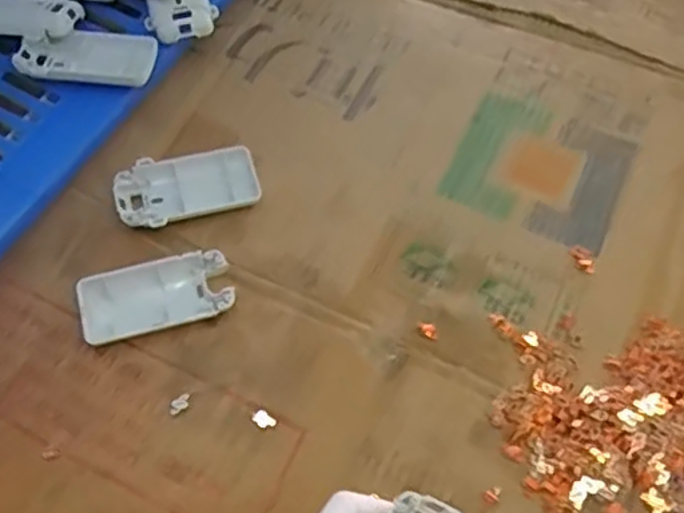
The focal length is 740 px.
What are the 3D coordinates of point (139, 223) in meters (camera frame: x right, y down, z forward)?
(-0.134, -0.022, 0.481)

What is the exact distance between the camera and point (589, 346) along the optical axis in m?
0.471

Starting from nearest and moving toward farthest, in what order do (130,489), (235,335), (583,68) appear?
(130,489), (235,335), (583,68)

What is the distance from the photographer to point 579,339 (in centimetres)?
47.4

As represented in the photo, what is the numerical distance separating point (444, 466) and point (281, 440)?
0.311 ft

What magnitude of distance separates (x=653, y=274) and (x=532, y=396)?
0.118 meters

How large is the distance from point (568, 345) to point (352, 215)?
0.158 metres

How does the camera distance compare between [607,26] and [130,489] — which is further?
[607,26]

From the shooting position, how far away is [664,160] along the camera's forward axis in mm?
537

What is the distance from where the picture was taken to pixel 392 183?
1.702 feet

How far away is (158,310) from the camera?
458 mm

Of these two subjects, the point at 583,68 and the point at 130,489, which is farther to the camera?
the point at 583,68

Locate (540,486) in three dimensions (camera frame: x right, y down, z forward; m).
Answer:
(0.110, 0.129, 0.432)

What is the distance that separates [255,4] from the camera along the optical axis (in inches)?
23.18

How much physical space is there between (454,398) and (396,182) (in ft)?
0.506

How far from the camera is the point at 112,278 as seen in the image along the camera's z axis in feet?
1.512

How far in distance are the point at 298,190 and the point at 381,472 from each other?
0.634 ft

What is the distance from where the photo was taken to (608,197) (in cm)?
52.1

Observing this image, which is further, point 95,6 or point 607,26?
point 607,26

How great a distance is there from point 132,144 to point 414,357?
0.238 metres

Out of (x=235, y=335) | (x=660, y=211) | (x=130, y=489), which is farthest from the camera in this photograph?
(x=660, y=211)

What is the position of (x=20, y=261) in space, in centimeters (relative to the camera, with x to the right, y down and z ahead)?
(-21.0, 0.3, 46.9)

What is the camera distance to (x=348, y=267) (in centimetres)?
48.7
